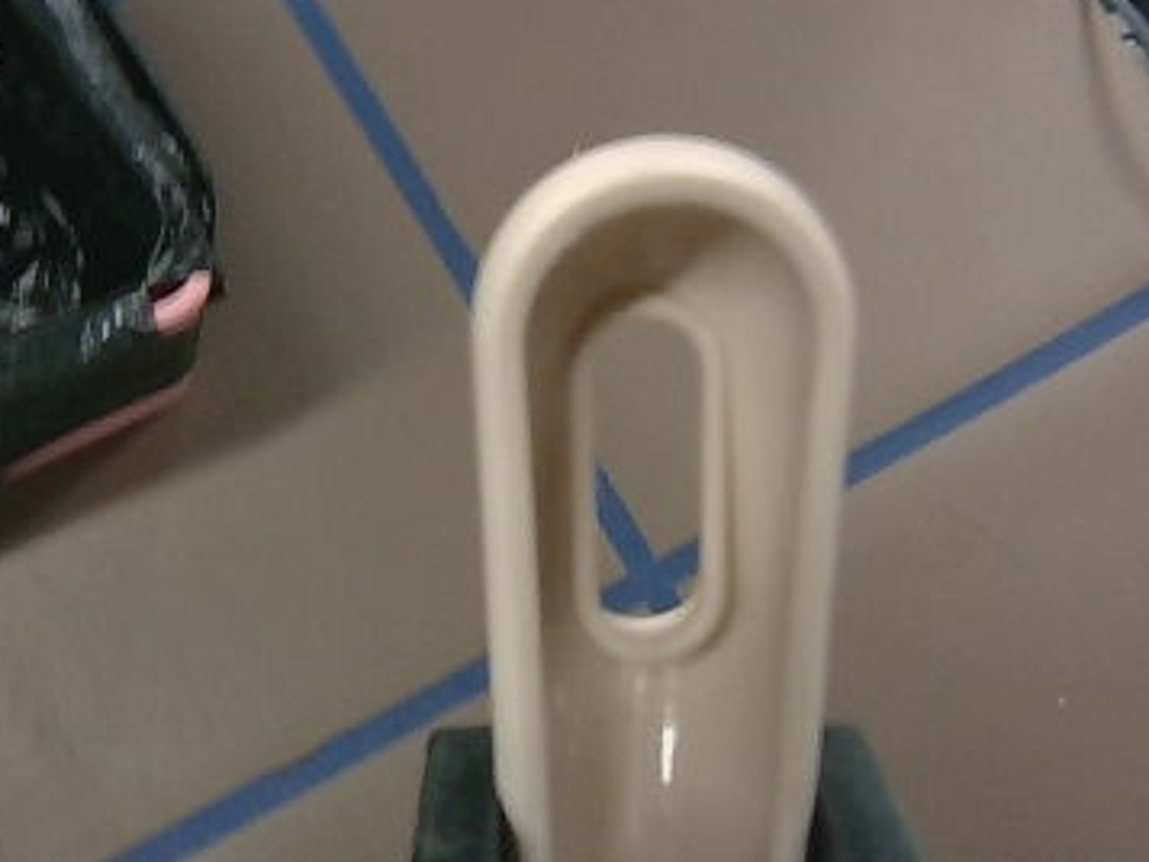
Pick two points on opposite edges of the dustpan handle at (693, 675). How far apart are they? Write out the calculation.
Physical span ≈ 2.9 cm
Edge pixels: (494, 675), (822, 675)
Apparent span = 822 - 494 = 328 px
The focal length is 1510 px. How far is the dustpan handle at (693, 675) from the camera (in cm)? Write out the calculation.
Distance = focal length · physical span / apparent span = 1510 · 2.9 / 328 = 13.4 cm
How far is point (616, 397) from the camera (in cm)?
44.4
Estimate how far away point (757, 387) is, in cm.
12.8
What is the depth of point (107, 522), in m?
0.414
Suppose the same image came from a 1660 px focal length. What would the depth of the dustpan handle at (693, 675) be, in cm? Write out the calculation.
Distance = focal length · physical span / apparent span = 1660 · 2.9 / 328 = 14.7 cm
